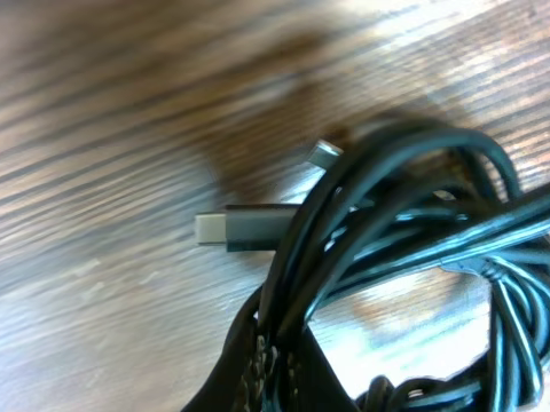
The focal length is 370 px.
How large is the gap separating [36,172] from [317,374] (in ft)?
0.299

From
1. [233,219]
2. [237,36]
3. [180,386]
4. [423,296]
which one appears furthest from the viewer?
[180,386]

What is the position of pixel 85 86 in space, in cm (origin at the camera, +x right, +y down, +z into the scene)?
(-4.6, -2.9, 9.1)

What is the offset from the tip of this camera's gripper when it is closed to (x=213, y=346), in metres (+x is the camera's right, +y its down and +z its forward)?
(-0.025, 0.023, 0.055)

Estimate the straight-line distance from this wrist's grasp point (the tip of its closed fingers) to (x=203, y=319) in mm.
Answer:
54

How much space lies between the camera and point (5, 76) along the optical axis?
8.9 centimetres

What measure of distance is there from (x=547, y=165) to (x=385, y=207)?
62 mm

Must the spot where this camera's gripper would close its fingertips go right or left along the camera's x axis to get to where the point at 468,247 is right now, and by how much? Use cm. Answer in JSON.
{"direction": "right", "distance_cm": 5.1}

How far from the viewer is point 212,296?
0.135 m

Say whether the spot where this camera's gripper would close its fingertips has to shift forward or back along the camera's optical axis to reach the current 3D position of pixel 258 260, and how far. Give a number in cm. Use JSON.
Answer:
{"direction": "forward", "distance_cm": 3.1}

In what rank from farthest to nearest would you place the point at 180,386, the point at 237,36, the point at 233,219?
the point at 180,386, the point at 233,219, the point at 237,36

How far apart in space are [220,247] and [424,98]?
75 mm

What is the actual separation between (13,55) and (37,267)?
67mm

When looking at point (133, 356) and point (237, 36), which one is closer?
point (237, 36)

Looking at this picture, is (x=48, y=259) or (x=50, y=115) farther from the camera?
(x=48, y=259)

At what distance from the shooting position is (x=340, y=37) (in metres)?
0.089

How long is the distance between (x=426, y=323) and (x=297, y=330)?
3.61 inches

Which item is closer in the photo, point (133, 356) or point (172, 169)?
point (172, 169)

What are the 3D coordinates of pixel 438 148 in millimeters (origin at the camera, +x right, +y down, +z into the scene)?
(44, -15, 99)

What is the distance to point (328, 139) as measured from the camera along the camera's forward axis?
103mm

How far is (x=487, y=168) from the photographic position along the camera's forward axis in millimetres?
109

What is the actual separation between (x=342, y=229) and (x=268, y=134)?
3.2 cm

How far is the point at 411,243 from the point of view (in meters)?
0.099

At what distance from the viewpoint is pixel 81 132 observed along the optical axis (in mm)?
97

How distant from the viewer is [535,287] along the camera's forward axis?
4.33 inches

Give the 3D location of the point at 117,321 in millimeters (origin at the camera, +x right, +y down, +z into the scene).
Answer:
(-58, 43, 138)

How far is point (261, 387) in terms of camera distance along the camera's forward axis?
3.11 inches
